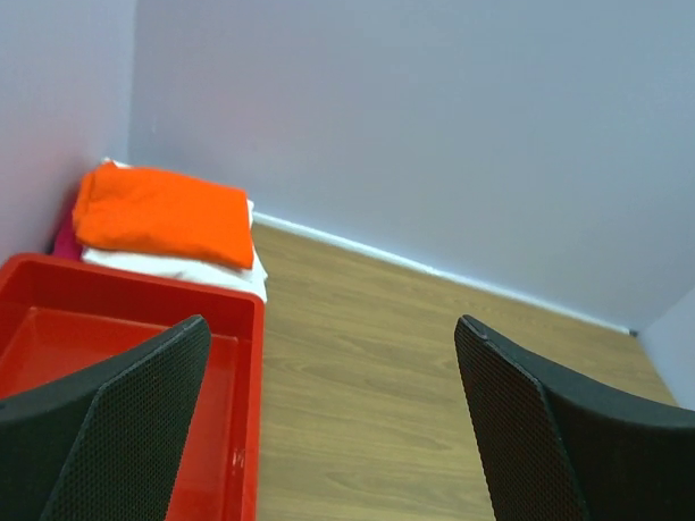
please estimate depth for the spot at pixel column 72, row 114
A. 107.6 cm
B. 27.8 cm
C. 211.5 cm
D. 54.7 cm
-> D. 54.7 cm
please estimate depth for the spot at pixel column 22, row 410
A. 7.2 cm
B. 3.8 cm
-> A. 7.2 cm
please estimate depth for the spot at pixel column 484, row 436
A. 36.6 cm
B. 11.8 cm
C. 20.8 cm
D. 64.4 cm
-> B. 11.8 cm
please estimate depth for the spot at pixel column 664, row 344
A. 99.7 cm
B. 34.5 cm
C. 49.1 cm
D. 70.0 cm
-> A. 99.7 cm
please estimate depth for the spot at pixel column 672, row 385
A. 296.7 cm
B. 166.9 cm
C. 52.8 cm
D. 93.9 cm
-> D. 93.9 cm
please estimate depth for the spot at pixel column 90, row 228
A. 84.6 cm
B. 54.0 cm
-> B. 54.0 cm
